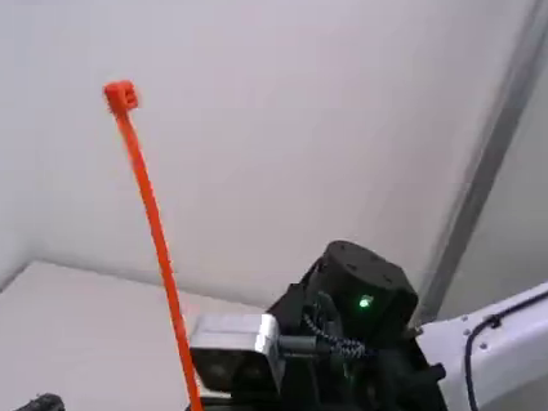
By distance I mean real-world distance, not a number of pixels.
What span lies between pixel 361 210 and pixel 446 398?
61.7cm

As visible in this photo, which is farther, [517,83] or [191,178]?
[191,178]

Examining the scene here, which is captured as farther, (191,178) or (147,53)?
(191,178)

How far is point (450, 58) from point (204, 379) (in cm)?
75.0

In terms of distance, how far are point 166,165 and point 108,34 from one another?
234 millimetres

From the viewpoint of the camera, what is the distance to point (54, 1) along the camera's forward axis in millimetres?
844

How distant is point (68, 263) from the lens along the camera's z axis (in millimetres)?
1023

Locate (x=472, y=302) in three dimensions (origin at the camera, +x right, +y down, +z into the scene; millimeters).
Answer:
(404, 196, 985)

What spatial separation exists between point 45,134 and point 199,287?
1.307 feet

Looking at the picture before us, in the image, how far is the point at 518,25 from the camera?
2.668 feet

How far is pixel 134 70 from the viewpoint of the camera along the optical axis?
0.877m

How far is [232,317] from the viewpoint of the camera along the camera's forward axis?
0.823 ft

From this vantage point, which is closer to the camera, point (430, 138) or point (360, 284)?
point (360, 284)

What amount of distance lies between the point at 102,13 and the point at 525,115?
72.1 centimetres

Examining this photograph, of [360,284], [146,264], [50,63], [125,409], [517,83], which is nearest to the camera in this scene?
[360,284]

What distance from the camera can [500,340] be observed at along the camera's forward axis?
1.172 feet

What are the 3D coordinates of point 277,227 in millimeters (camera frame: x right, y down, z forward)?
(9, 43, 974)

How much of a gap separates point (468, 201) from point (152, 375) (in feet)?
2.033

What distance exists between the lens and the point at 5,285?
3.054 feet

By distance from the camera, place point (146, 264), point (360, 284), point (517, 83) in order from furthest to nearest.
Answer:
point (146, 264) > point (517, 83) > point (360, 284)

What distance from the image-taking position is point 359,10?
2.701ft

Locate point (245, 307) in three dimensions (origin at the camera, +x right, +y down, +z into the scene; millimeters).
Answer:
(-57, 209, 1025)

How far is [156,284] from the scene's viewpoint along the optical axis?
1029mm
